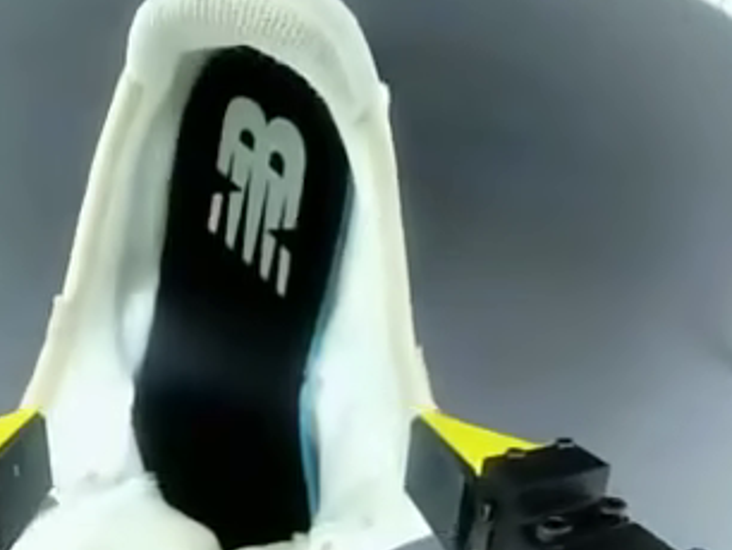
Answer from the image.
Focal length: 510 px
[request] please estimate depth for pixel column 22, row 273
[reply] 19.0 centimeters
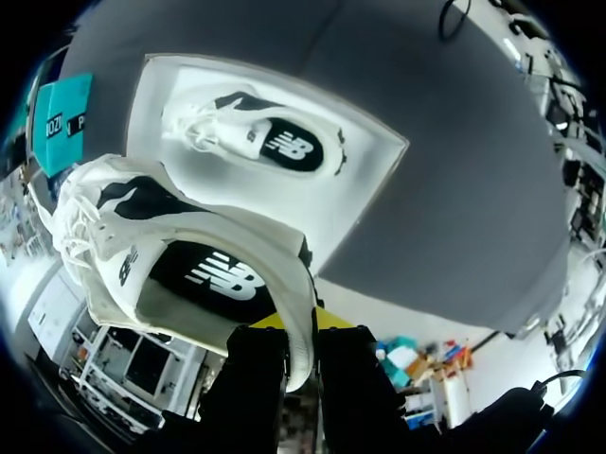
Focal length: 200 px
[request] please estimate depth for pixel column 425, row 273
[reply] 40.6 centimeters
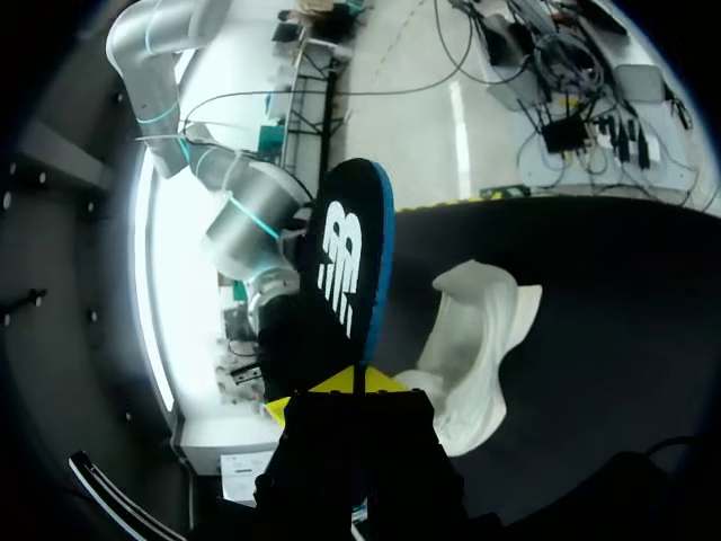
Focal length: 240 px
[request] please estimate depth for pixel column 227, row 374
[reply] 281.5 centimeters
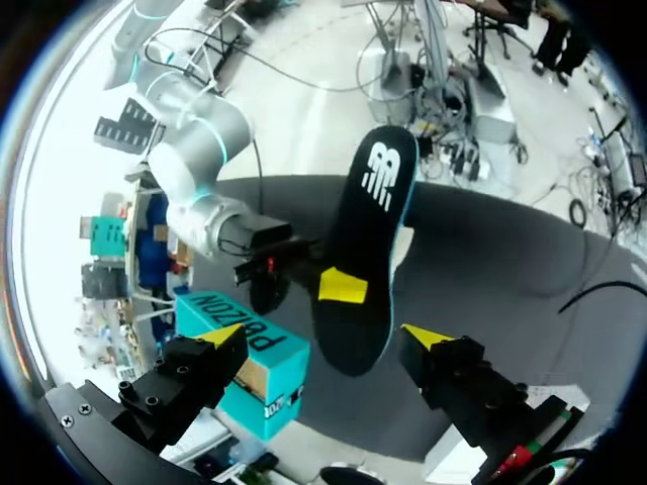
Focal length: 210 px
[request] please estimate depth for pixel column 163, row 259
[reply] 203.5 centimeters
